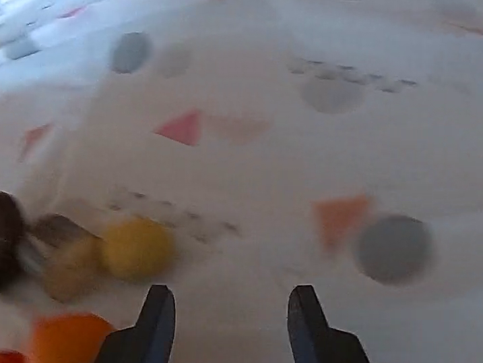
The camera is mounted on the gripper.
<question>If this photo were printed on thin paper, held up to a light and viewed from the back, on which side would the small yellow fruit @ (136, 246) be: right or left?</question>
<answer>right</answer>
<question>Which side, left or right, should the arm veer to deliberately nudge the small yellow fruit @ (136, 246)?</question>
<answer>left</answer>
